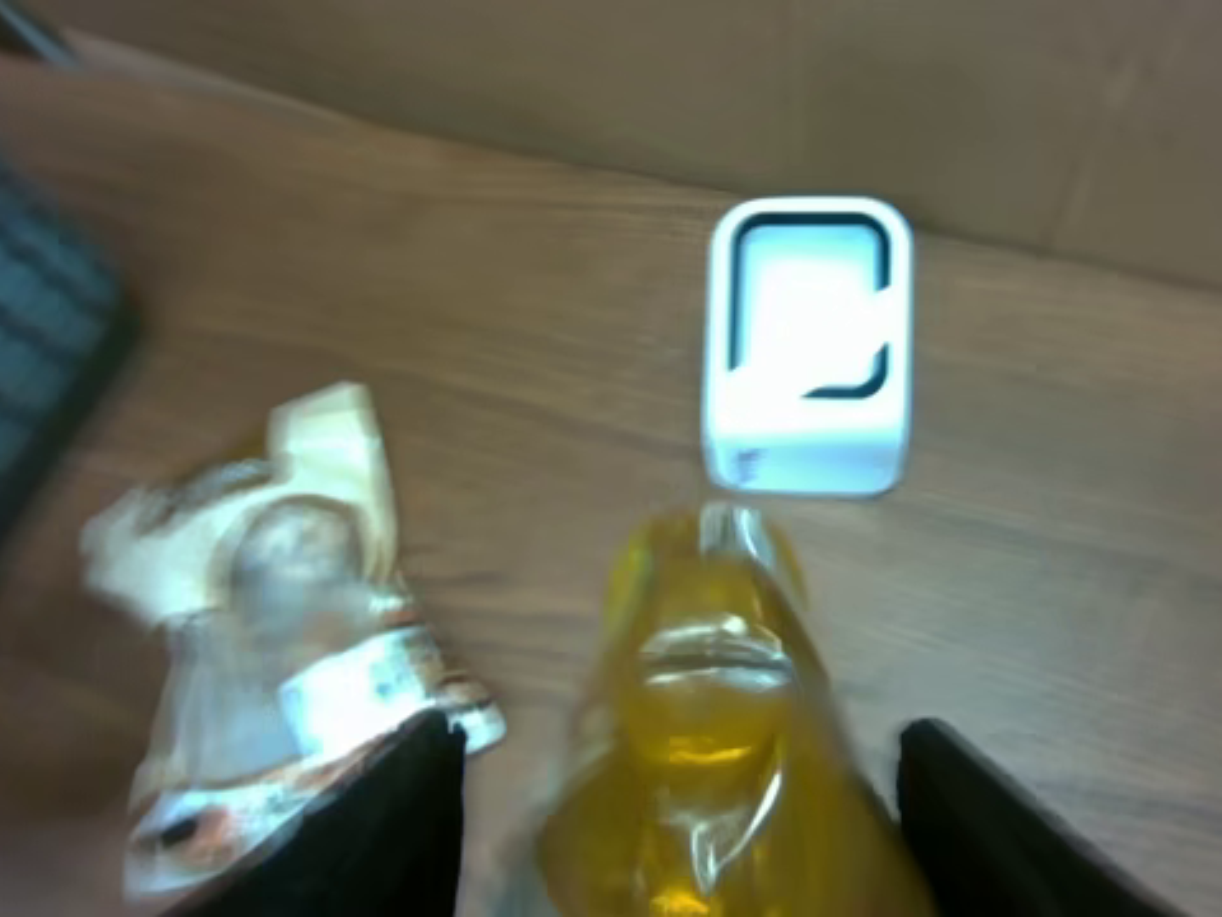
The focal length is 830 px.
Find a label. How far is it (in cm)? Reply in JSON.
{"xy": [357, 691], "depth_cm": 36.3}
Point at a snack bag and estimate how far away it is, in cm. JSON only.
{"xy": [238, 551], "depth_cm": 39.7}
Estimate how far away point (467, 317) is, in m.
0.48
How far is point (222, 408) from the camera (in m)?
0.48
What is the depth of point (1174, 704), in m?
0.35
